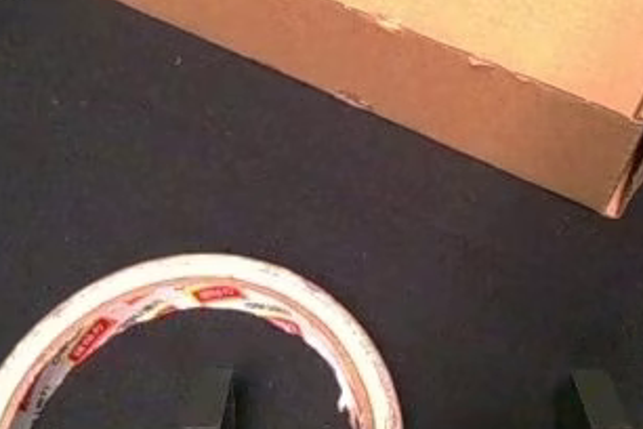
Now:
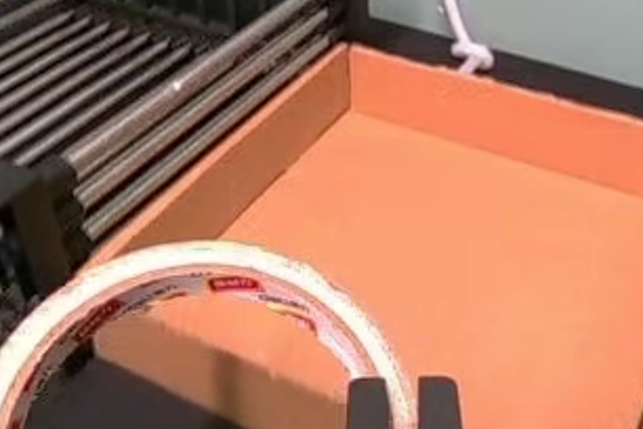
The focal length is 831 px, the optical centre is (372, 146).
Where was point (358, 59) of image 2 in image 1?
out of view
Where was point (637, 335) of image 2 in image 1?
out of view
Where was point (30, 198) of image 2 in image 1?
out of view
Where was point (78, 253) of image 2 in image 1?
out of view
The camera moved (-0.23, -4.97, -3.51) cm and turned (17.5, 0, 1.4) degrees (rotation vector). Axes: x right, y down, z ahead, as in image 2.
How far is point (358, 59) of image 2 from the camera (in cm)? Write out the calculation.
In image 1: out of view, so can't triangulate
Depth ≈ 43.4 cm
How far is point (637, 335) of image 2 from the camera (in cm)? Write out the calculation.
In image 1: out of view, so can't triangulate
Depth ≈ 31.9 cm
